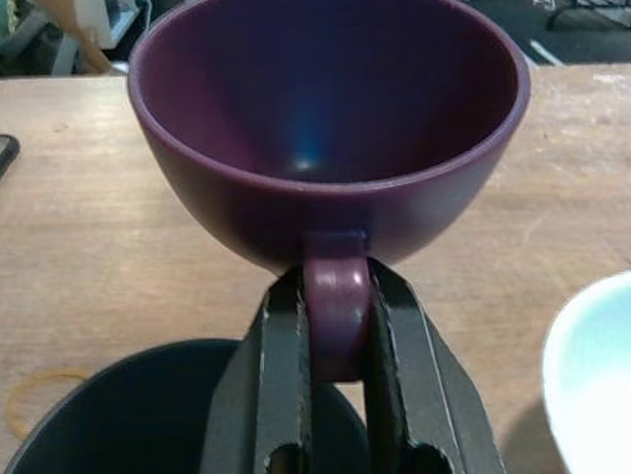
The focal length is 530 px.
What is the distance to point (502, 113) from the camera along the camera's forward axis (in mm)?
114

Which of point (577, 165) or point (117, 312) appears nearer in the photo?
point (117, 312)

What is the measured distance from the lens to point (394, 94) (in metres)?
0.156

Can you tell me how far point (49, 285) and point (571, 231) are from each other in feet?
0.956

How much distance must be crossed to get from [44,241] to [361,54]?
0.222m

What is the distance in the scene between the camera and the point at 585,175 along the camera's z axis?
0.362 meters

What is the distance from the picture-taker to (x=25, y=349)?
23.3 cm

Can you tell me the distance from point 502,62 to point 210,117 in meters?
0.081

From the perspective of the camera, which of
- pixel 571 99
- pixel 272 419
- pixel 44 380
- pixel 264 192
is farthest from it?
pixel 571 99

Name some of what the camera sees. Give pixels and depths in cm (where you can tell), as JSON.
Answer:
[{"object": "thin rubber band", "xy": [47, 394]}, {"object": "dark round dish", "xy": [130, 445]}, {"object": "cup", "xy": [323, 121], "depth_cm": 16.9}]

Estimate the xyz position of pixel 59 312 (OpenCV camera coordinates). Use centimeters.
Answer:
(-12.4, 3.6, 25.0)

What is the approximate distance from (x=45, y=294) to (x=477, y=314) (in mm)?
213

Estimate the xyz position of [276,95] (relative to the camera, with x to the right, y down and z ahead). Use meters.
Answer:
(-0.012, -0.045, 0.163)

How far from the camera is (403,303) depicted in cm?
8.8

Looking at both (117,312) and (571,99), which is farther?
(571,99)

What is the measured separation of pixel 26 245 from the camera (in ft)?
0.941

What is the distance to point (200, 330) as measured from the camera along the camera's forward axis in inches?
9.53

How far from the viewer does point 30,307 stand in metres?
0.252
